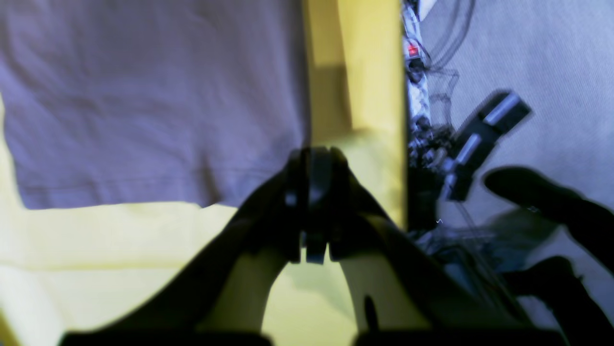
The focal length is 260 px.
The depth of the surface at (x=112, y=35) is 174mm.
Seen from the camera, the surface at (x=188, y=136) lies further off than the surface at (x=391, y=29) by about 40mm.
From the camera's viewpoint, the closer of the surface at (x=369, y=51) and the shirt @ (x=144, y=95) is the surface at (x=369, y=51).
From the viewpoint of this photo, the surface at (x=29, y=330) is 299mm away.
